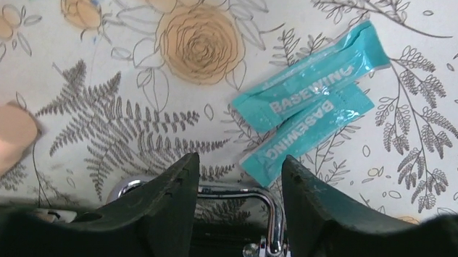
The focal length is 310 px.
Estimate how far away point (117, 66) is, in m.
0.158
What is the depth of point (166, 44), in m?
0.151
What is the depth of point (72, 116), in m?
0.175
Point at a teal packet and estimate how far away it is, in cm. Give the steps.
Position in the image: (338, 108)
Endpoints: (249, 174), (361, 90)
Apparent span = sqrt((361 - 249)**2 + (174 - 90)**2) = 140 px
Real span ~ 7.6 cm
Depth = focal length * real span / apparent span = 310 * 7.6 / 140 = 16.8 cm
